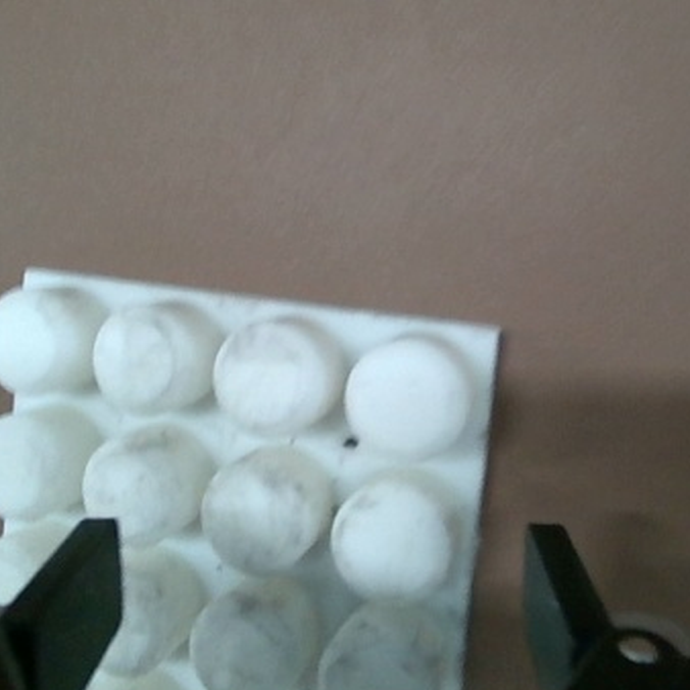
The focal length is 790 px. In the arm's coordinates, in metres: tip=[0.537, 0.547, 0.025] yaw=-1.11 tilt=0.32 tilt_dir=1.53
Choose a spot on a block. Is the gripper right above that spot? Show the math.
Block: pixel (282, 454)
Going straight down, the gripper lands at: (344, 534)
Error right in the image: about -0.018 m
Error up in the image: about 0.016 m
Image right, in the arm's axes = (cos(yaw), sin(yaw)) = (cos(-1.11), sin(-1.11)) = (0.445, -0.896)
Image up, in the arm's axes = (-sin(yaw), cos(yaw)) = (0.896, 0.445)
Move = error right * image right + error up * image up = -0.018 * (0.445, -0.896) + 0.016 * (0.896, 0.445) = (0.006, 0.023) m
Target = tip + move = (0.537, 0.547) + (0.006, 0.023) = (0.543, 0.570) m
Length of the move = sqrt(0.006^2 + 0.023^2) = 0.024 m
Lined up (within 0.02 m)? 0.024 >= 0.02, so no
